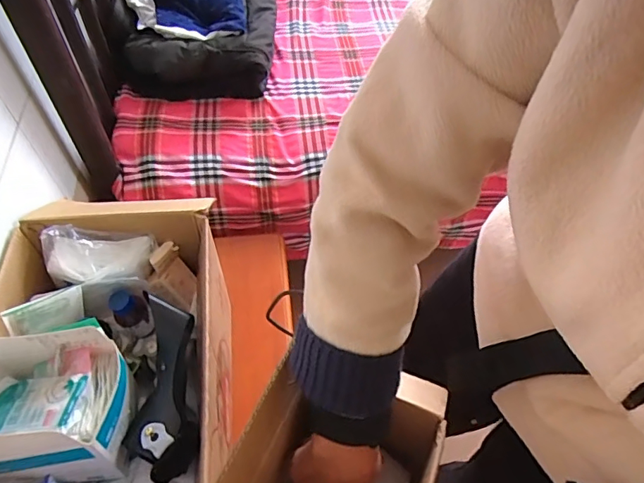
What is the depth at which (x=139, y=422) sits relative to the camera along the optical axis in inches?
21.80

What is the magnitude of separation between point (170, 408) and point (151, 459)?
0.180ft

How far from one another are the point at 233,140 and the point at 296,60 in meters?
0.25

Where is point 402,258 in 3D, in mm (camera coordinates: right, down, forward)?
(55, 11, 332)

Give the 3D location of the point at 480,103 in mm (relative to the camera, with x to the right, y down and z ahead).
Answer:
(84, -73, 253)

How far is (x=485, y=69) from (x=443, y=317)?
33.8 cm

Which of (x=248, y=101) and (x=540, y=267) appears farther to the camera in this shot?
(x=248, y=101)

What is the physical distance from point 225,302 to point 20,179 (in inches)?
13.90

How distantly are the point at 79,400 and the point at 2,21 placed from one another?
487 mm

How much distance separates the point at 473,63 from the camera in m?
0.24

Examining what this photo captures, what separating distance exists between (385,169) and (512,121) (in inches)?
2.91

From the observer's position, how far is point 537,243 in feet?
0.79

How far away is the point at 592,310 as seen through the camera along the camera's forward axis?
211 millimetres

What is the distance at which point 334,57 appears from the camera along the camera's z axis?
103.1 centimetres

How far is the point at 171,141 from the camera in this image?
35.10 inches

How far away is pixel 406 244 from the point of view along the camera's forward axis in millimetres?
332

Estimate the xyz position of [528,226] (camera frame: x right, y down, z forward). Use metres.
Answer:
(0.102, -0.008, 0.244)

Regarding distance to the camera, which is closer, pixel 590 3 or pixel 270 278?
pixel 590 3

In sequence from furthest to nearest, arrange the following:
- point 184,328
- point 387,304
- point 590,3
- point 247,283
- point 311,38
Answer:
point 311,38, point 247,283, point 184,328, point 387,304, point 590,3

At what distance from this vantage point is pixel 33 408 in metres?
0.49

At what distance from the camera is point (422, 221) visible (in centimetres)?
31.4

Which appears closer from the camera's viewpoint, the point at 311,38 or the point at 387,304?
the point at 387,304

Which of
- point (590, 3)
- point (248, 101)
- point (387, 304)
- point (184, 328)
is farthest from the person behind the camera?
point (248, 101)
